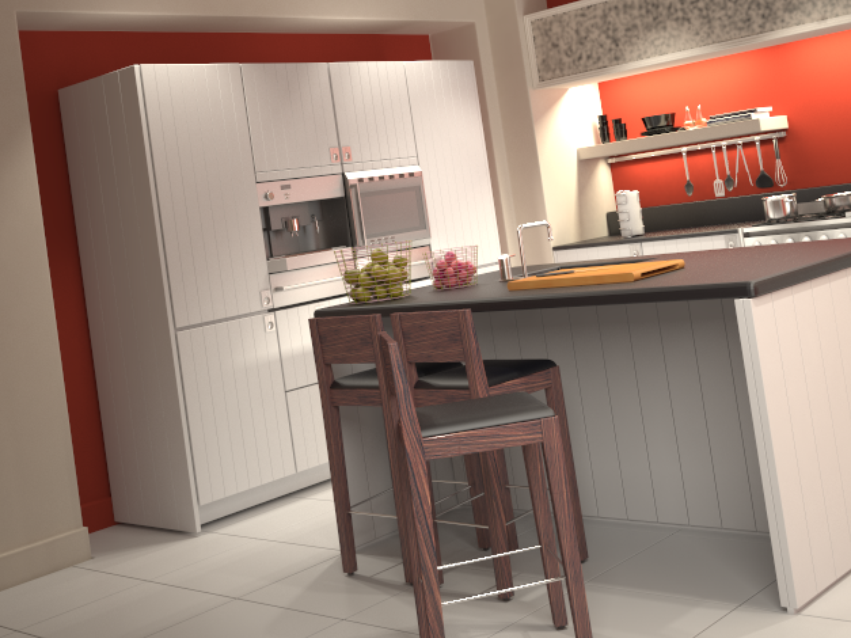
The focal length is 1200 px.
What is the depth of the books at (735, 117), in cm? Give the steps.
Edges: (706, 121), (771, 111)
Actual size: about 42.3 cm
Size in the image = sqrt((771 - 706)^2 + (121 - 111)^2) = 66 px
Distance from the camera = focal length * actual size / size in the image = 1200 * 42.3 / 66 = 769.1 cm
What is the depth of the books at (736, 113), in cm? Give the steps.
Edges: (707, 119), (771, 110)
Actual size: about 41.4 cm
Size in the image = sqrt((771 - 707)^2 + (119 - 110)^2) = 65 px
Distance from the camera = focal length * actual size / size in the image = 1200 * 41.4 / 65 = 764.3 cm
